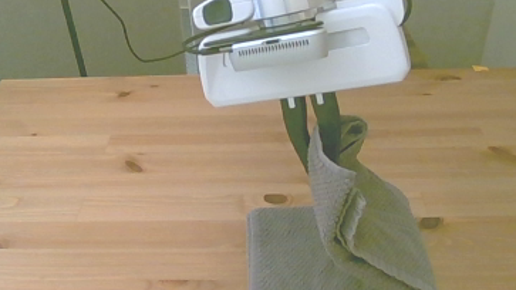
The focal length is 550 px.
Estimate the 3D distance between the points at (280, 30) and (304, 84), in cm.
5.8
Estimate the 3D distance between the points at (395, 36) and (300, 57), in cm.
8.8
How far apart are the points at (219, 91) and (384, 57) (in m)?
0.165
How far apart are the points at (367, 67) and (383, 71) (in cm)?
1.4
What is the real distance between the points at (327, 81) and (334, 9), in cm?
6.7
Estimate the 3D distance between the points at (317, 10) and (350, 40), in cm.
4.0
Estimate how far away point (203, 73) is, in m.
0.546
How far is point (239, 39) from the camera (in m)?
0.524
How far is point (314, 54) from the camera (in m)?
0.507
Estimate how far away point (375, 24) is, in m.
0.481
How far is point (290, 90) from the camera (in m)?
0.526
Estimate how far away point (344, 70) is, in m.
0.502
